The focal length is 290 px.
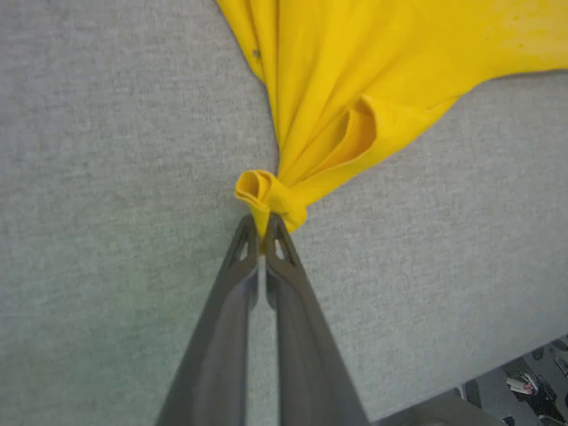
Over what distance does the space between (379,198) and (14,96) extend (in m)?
0.146

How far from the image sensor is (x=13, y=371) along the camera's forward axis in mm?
88

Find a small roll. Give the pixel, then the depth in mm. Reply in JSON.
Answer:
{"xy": [266, 198], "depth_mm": 106}

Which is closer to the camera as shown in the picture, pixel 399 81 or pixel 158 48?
pixel 158 48

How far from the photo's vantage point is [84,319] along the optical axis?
0.312 feet

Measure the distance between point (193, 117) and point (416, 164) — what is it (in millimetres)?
100

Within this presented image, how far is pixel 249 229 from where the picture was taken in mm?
101

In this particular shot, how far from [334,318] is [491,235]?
0.091 metres

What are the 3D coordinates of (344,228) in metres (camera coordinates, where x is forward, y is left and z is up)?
(0.127, -0.025, -0.006)

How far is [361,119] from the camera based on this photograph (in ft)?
0.371

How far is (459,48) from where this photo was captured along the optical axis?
13.9 cm

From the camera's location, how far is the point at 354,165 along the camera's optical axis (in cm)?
11.1

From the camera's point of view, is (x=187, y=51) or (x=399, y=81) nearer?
(x=187, y=51)

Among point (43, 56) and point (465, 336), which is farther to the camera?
point (465, 336)

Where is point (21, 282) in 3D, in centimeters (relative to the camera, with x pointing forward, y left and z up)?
(8.8, 9.0, -2.4)

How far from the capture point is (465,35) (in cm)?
13.9

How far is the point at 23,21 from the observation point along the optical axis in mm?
87

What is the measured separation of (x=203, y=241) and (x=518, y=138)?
16.6cm
